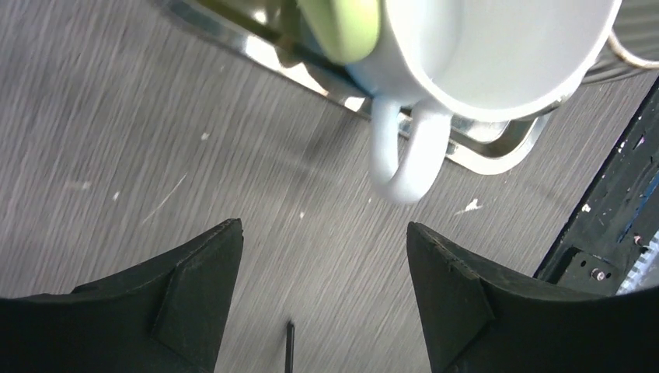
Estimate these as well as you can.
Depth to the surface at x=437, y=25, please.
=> 191 mm
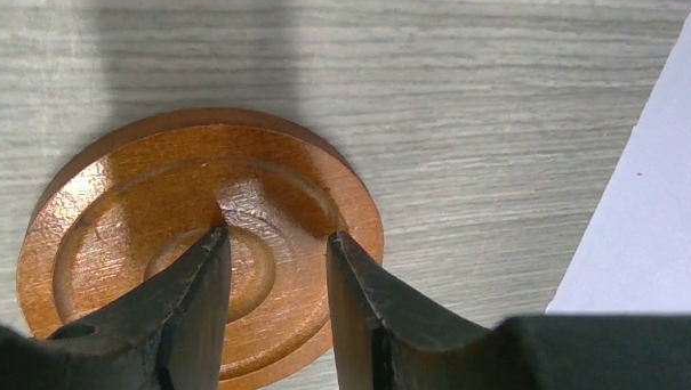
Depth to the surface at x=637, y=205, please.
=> 253 mm
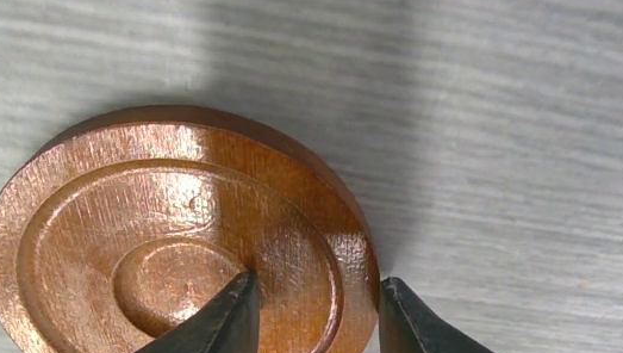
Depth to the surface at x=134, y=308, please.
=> 147 mm
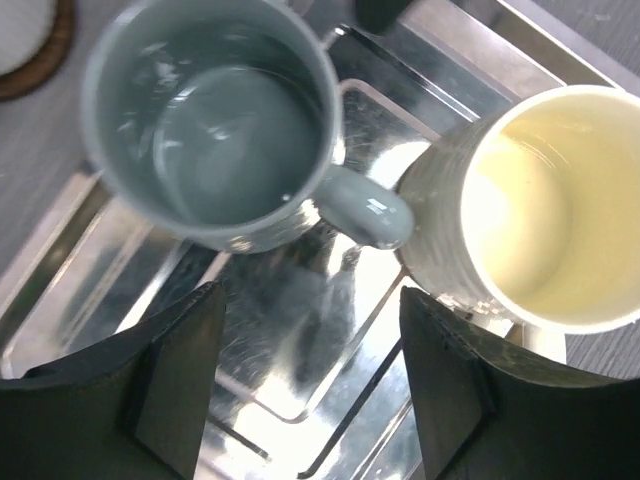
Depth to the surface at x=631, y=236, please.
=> 178 mm
